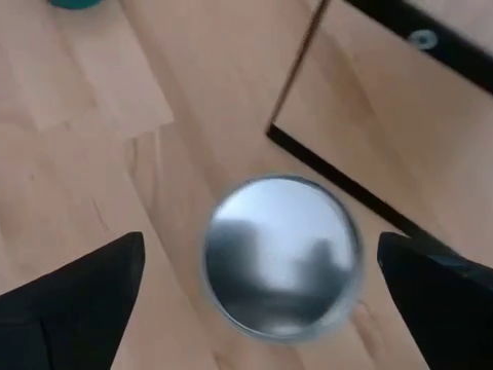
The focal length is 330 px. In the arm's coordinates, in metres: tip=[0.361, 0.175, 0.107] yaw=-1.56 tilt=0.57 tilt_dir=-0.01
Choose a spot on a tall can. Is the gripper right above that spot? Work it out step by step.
Tall can: pixel (283, 255)
Where the gripper would land: (260, 246)
Gap right in the picture ≈ 0.009 m
Gap up in the picture ≈ -0.004 m
Picture right, in the arm's axes = (cos(yaw), sin(yaw)) = (cos(-1.56), sin(-1.56)) = (0.011, -1.000)
Picture up, in the arm's axes = (-sin(yaw), cos(yaw)) = (1.000, 0.011)
Move = gap right * picture right + gap up * picture up = 0.009 * (0.011, -1.000) + (-0.004) * (1.000, 0.011) = (-0.004, -0.009) m
Target = tip + move = (0.361, 0.175) + (-0.004, -0.009) = (0.357, 0.166) m
Distance to move = sqrt((-0.004)^2 + (-0.009)^2) = 0.010 m
Lined up (within 0.02 m)? 0.010 < 0.02, so yes
